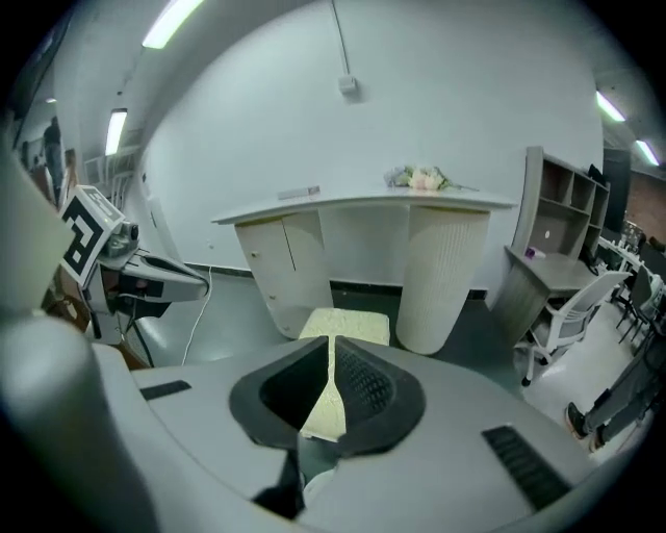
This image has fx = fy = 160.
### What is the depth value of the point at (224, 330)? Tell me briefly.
Depth: 101.2 cm.

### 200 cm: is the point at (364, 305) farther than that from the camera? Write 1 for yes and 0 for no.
0

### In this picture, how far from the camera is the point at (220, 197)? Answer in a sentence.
The depth is 118.7 cm.

